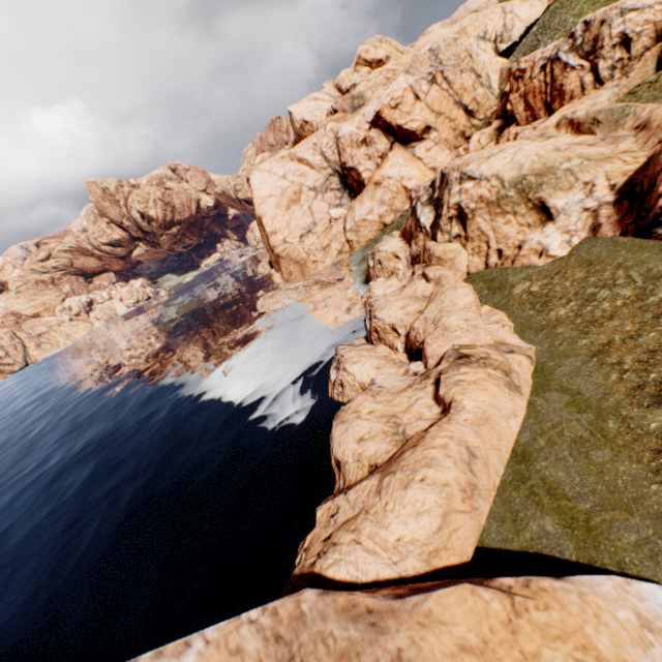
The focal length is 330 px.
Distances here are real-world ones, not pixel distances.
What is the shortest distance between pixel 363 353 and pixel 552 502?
542 inches

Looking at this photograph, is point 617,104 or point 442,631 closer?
point 442,631

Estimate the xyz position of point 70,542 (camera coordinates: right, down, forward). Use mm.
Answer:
(-17106, 13910, 21766)

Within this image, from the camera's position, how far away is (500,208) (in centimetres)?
2231

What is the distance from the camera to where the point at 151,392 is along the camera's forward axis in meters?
39.7

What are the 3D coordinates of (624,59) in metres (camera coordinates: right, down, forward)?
(29.35, -27.17, 33.12)

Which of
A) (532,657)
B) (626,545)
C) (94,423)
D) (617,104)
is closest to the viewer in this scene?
(532,657)

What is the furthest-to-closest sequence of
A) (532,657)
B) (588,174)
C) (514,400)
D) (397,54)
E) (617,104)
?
(397,54)
(617,104)
(588,174)
(514,400)
(532,657)

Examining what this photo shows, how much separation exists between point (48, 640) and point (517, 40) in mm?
98242

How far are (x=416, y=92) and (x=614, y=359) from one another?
55804 millimetres

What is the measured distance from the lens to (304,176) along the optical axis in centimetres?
6291

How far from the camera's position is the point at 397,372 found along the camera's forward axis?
68.7ft

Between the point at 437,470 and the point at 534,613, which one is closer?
the point at 534,613

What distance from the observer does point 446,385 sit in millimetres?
12906

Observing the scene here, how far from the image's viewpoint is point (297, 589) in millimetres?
8477

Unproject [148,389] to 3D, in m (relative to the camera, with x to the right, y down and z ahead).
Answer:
(-22.70, 7.27, 41.16)

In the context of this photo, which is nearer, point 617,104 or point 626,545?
point 626,545

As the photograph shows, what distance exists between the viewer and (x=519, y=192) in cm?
2164

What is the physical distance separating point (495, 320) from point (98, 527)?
2829cm

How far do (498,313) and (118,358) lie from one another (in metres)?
68.4

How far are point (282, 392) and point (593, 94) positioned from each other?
135 feet

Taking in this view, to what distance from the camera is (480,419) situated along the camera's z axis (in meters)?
11.3

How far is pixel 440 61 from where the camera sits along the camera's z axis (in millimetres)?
53500
